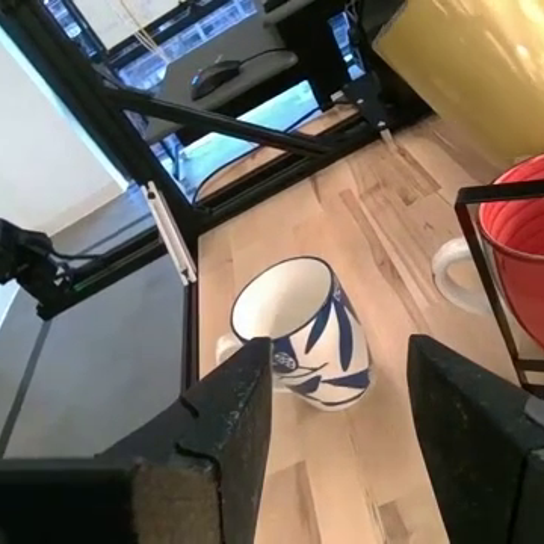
To approach the handle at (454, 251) from its side facing toward the gripper, should you come in from the right or left, in the camera's view?
left
If the white mug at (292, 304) tows the handle behind it, which way is the pair heading in the image, right or left?
left
